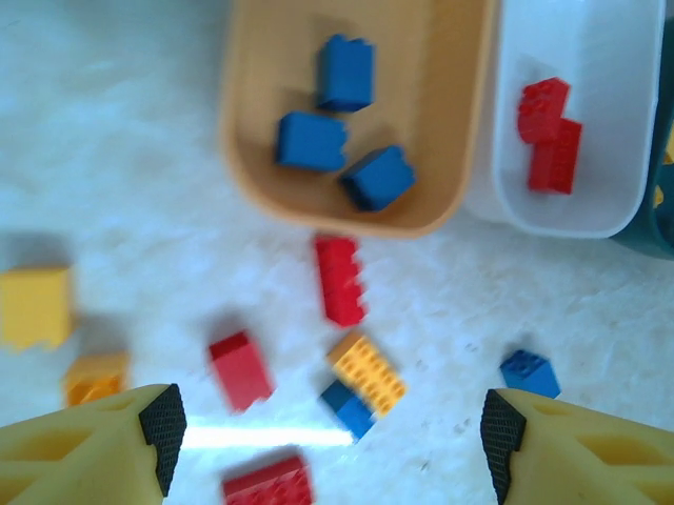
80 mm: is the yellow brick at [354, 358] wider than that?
No
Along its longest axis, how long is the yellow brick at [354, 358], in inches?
Approximately 2.6 in
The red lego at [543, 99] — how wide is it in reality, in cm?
Approximately 3.6 cm
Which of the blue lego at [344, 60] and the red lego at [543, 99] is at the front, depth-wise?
The blue lego
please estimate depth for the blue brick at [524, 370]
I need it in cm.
Approximately 36.3 cm
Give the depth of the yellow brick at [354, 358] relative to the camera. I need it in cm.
Approximately 30.9 cm
